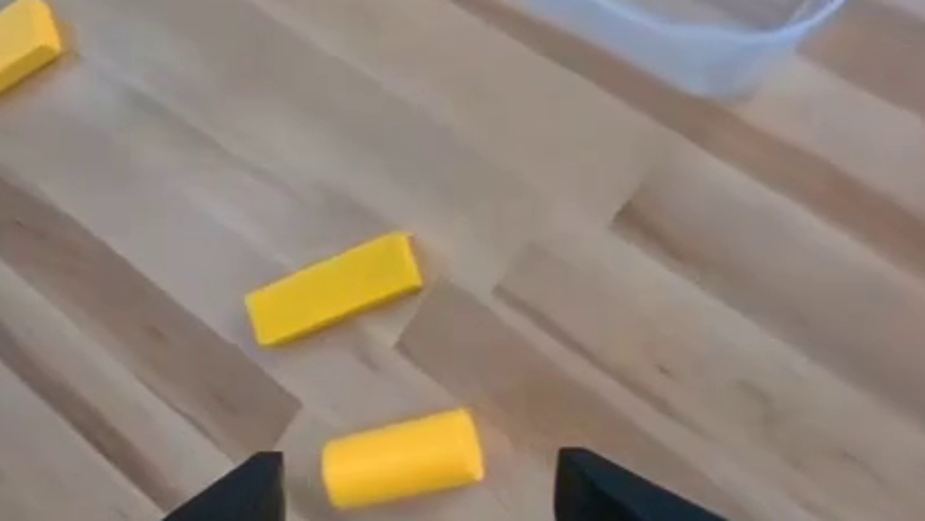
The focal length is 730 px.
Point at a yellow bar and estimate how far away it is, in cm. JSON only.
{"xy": [333, 286], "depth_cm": 31.1}
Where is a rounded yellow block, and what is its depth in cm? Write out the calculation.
Position in the image: (400, 454)
Endpoints: (321, 478), (479, 443)
Span in pixels = √((479 - 321)² + (478 - 443)²) = 162 px
Actual span ≈ 6.5 cm
Distance from the camera = focal length × actual span / span in pixels = 730 × 6.5 / 162 = 29.3 cm
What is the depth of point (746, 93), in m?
0.273
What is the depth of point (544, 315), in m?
0.298
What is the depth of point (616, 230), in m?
0.288
